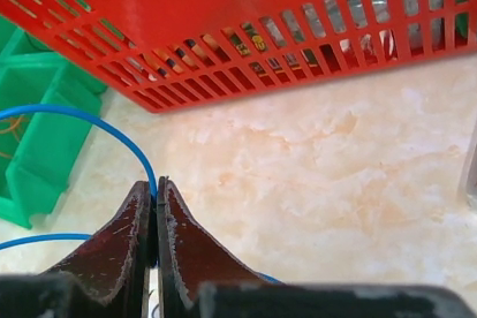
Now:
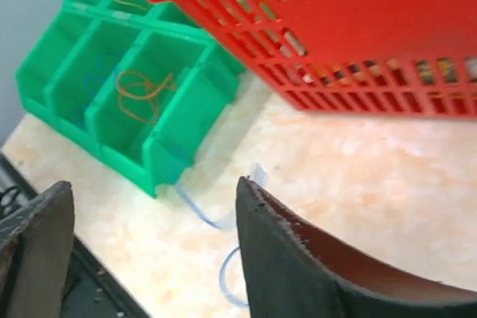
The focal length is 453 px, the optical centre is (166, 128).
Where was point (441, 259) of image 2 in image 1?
[292, 215]
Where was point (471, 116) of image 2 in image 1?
[295, 84]
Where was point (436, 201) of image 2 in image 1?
[280, 164]
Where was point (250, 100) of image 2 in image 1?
[114, 116]
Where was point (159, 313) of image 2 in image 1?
out of view
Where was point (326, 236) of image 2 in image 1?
on the gripper
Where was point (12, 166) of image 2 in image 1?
out of view
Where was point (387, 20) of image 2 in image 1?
out of view
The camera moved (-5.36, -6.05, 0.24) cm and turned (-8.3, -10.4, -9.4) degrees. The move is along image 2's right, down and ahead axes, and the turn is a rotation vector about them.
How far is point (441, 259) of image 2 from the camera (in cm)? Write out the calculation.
Match in image 1: (292, 215)
Lens distortion: small
Corrected for the turn = (292, 215) rotated by (8.3, 10.4, 9.4) degrees = (371, 179)
Disparity in y = 179 - 259 = -80 px
Pixels from centre = 179 - 128 = 51 px
Depth = (focal length · move down - pixels from centre · move ahead) / disparity = (453 · (-6.05) - 51 · 0.24) / (-80) = (-2740.65 - 12.24) / (-80) = -2752.89 / (-80) = 34.4 cm
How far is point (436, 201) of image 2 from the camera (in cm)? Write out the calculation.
Match in image 1: (280, 164)
Lens distortion: small
Corrected for the turn = (280, 164) rotated by (8.3, 10.4, 9.4) degrees = (369, 125)
Disparity in y = 125 - 201 = -76 px
Pixels from centre = 125 - 128 = -3 px
Depth = (focal length · move down - pixels from centre · move ahead) / disparity = (453 · (-6.05) - (-3) · 0.24) / (-76) = (-2740.65 - (-0.72)) / (-76) = -2739.93 / (-76) = 36.1 cm
